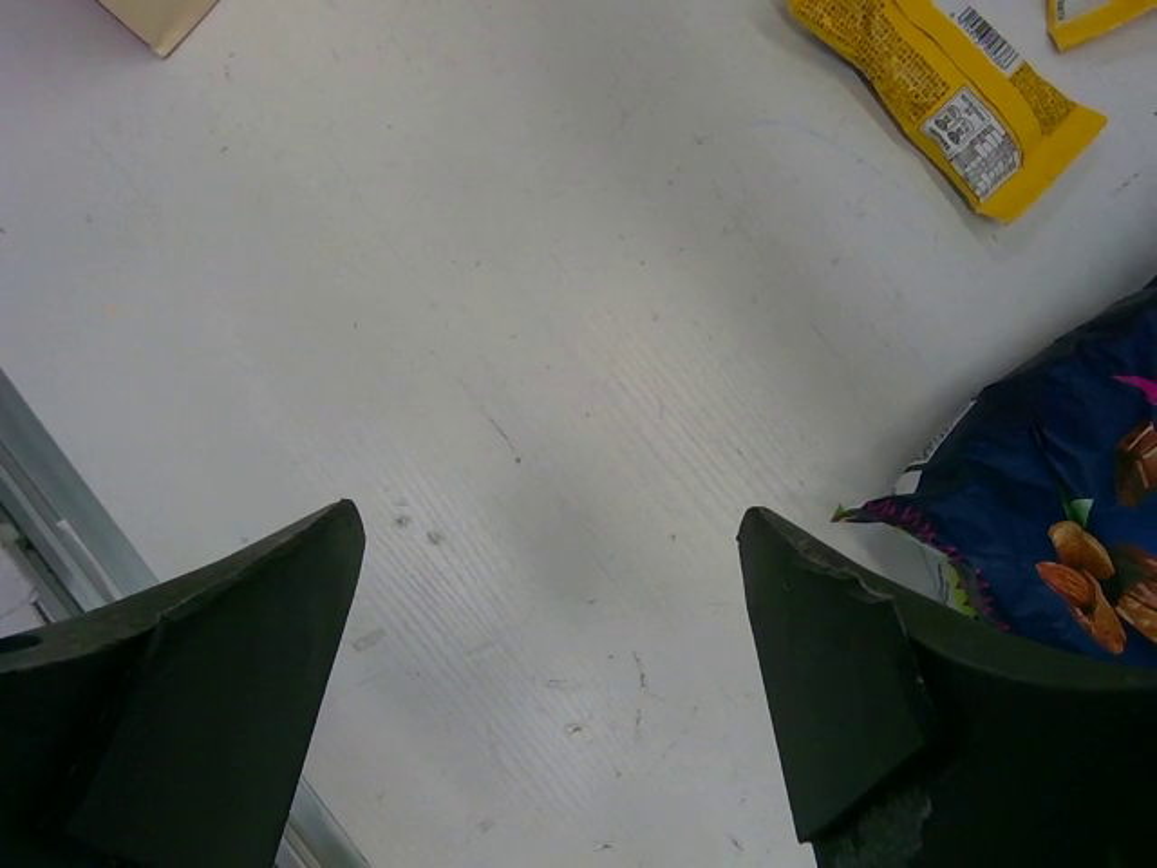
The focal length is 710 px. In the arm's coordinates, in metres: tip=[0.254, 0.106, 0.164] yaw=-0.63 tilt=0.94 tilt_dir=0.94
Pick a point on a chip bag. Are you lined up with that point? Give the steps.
Chip bag: at (959, 89)
Going straight down, the gripper lands at: (562, 503)
Error right in the image ≈ 0.156 m
Error up in the image ≈ 0.167 m
Image right, in the arm's axes = (cos(yaw), sin(yaw)) = (cos(-0.63), sin(-0.63)) = (0.808, -0.589)
Image up, in the arm's axes = (-sin(yaw), cos(yaw)) = (0.589, 0.808)
Move = error right × image right + error up × image up = 0.156 × (0.808, -0.589) + 0.167 × (0.589, 0.808) = (0.224, 0.043) m
Target = tip + move = (0.254, 0.106) + (0.224, 0.043) = (0.478, 0.149) m
Length of the move = √(0.224² + 0.043²) = 0.228 m
Lined up (within 0.02 m)? 0.228 ≥ 0.02, so no
